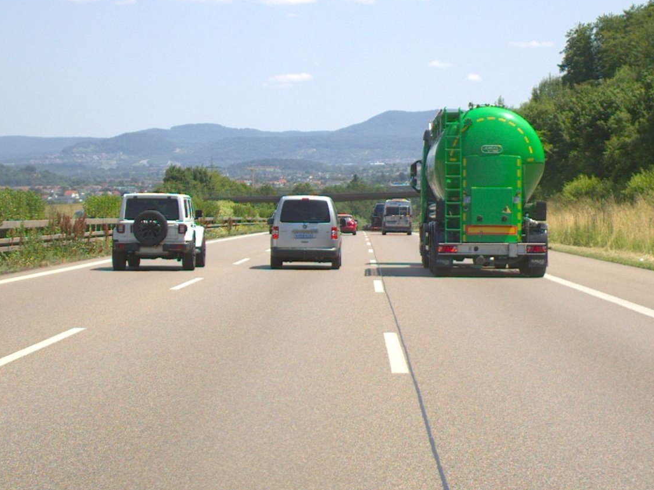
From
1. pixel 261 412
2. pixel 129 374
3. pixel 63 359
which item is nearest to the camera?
pixel 261 412

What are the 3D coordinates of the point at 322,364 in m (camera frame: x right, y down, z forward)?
(-0.04, 1.09, 18.46)

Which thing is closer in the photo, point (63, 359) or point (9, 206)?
point (63, 359)

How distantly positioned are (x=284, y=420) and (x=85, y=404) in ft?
5.75

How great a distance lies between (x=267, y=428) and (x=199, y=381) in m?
3.45

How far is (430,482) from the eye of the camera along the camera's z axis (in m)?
10.8

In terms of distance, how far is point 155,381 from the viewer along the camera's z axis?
54.3ft

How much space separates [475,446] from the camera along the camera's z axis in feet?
40.4

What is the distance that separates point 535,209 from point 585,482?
1296 inches

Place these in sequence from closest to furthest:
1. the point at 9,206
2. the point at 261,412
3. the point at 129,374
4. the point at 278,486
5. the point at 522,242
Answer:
1. the point at 278,486
2. the point at 261,412
3. the point at 129,374
4. the point at 522,242
5. the point at 9,206

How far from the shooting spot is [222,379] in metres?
16.8

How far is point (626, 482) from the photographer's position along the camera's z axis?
10834 mm

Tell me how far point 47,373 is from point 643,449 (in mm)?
6360

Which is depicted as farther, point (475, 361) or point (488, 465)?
point (475, 361)

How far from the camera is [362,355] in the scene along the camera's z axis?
63.8 feet

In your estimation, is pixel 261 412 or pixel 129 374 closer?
pixel 261 412

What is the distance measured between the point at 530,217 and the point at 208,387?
27955 millimetres

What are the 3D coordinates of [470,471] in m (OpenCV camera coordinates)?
(0.80, 1.25, 11.17)

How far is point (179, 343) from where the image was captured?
68.9 ft

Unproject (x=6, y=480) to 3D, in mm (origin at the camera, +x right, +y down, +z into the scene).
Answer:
(-1714, 1250, 10746)

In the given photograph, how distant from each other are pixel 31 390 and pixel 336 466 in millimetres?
4952

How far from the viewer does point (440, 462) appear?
11.6m

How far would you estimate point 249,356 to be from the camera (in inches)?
757
